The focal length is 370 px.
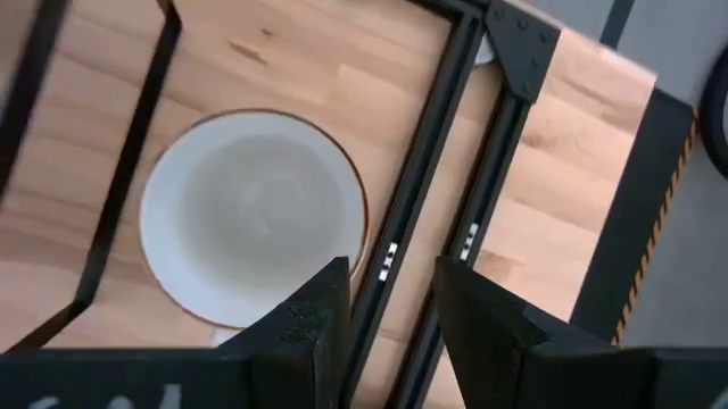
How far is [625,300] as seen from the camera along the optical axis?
1272 mm

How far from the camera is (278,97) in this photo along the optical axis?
26.3 centimetres

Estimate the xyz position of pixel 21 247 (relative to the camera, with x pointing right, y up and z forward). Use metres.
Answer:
(-0.224, -0.026, 0.243)

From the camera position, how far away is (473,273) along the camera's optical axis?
94mm

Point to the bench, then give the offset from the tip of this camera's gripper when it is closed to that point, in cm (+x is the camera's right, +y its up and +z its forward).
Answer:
(546, 170), offset (14.3, 4.9, 19.6)

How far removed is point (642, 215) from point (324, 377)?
153.5cm

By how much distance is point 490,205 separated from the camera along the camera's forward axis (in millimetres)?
279

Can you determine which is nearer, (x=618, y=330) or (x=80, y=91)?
(x=80, y=91)

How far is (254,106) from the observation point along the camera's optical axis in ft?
0.86

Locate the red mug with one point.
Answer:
(256, 216)

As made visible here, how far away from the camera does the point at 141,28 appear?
0.812 feet

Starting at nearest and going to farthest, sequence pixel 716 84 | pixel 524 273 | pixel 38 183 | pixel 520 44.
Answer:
pixel 38 183 → pixel 520 44 → pixel 524 273 → pixel 716 84

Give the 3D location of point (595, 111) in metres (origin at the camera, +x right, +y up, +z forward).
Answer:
(0.198, 0.081, 0.310)

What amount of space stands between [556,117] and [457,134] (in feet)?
0.29

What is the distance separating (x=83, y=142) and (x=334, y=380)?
255mm

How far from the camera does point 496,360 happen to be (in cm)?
6.9

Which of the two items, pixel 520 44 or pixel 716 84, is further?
pixel 716 84

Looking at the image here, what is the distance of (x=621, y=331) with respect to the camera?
1279mm

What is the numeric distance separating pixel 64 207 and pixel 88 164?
1.29 inches

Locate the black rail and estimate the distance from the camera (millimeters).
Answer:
[411, 200], 276 millimeters
